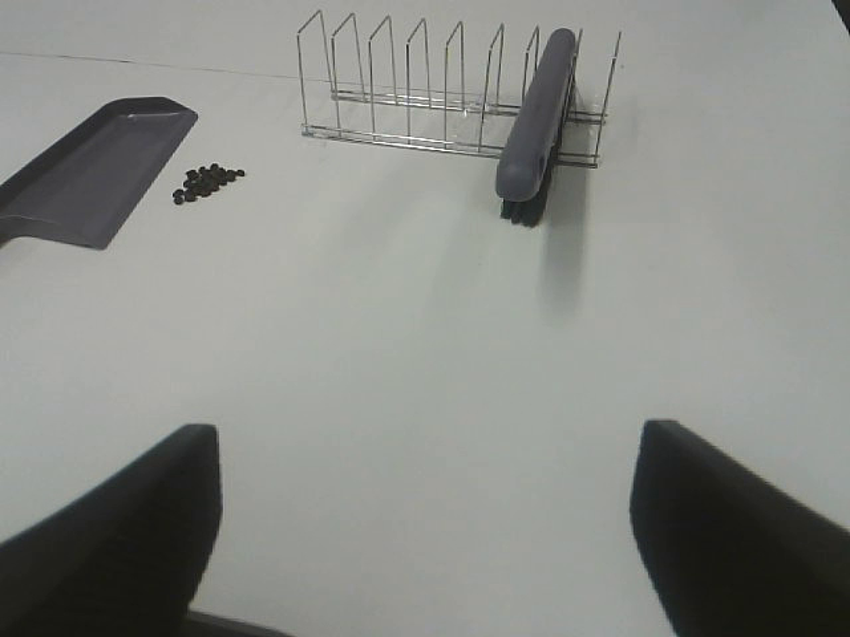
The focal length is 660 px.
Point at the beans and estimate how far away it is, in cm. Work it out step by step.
Location: (209, 182)
Edges: (173, 193), (236, 169)
Size in pixels = √((236 − 173)² + (193 − 169)²) = 67 px
Real size ≈ 6.1 cm
Distance from the camera = focal length × real size / size in pixels = 660 × 6.1 / 67 = 60.1 cm
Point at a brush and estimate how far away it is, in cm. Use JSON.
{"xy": [537, 118], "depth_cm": 48.7}
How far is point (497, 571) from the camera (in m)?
0.362
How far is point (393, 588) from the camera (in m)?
0.356
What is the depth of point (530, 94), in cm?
52.5
